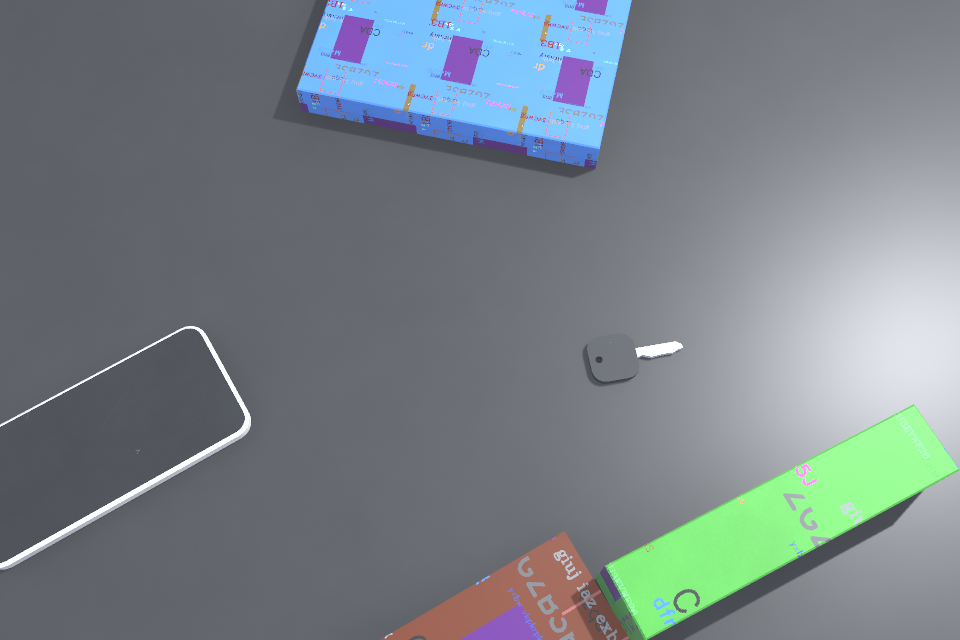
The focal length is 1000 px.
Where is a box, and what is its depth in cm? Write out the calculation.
Location: (773, 524)
Opposite edges: (613, 609), (935, 436)
Size in the image = sqrt((935 - 613)^2 + (609 - 436)^2) = 366 px
True size: about 17.9 cm
Distance = focal length * true size / size in the image = 1000 * 17.9 / 366 = 48.9 cm
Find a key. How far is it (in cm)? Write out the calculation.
Location: (621, 357)
Opposite edges: (589, 362), (682, 347)
Size in the image = sqrt((682 - 589)^2 + (362 - 347)^2) = 94 px
True size: about 5.2 cm
Distance = focal length * true size / size in the image = 1000 * 5.2 / 94 = 55.3 cm
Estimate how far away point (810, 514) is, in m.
0.476
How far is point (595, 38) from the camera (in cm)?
60.5
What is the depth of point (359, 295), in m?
0.566
